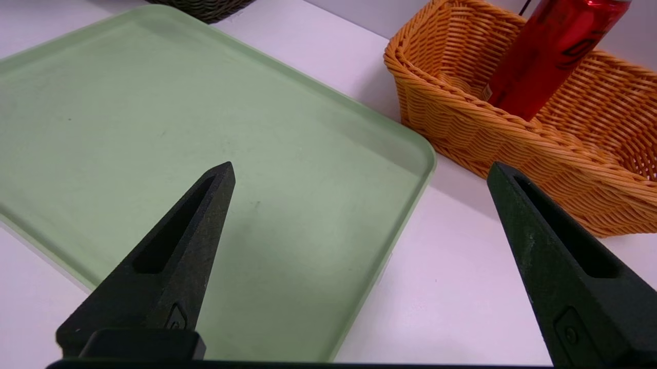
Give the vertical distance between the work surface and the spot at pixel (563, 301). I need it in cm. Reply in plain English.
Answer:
Its height is 16.3 centimeters.
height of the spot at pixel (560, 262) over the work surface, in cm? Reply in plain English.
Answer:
It's 16.7 centimeters up.
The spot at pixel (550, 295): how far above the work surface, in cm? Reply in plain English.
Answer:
Its height is 15.8 centimeters.
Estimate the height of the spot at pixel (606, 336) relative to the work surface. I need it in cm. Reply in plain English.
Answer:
Its height is 17.2 centimeters.
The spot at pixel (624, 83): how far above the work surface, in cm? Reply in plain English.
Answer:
It's 7.4 centimeters up.
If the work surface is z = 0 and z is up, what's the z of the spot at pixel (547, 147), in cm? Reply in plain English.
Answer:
Its height is 8.5 centimeters.
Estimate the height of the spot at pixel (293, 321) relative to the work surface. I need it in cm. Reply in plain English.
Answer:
Its height is 0.0 centimeters.
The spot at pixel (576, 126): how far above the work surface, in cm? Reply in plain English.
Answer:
It's 2.1 centimeters up.
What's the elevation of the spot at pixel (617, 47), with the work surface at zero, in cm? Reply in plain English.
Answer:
Its height is 9.3 centimeters.
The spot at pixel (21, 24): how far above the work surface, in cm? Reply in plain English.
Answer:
Its height is 0.0 centimeters.
